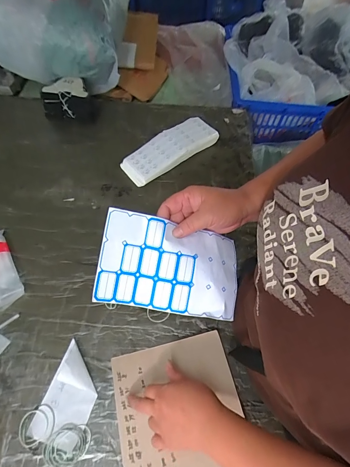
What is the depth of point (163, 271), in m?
0.363
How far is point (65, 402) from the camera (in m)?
0.456
